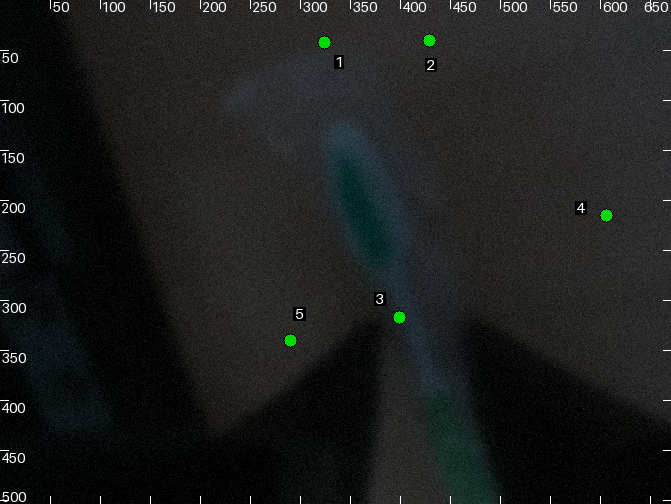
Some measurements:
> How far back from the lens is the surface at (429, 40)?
0.084 m
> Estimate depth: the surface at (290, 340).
0.108 m
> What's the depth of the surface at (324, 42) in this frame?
0.088 m
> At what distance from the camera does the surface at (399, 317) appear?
0.098 m
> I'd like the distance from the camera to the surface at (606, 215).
0.085 m
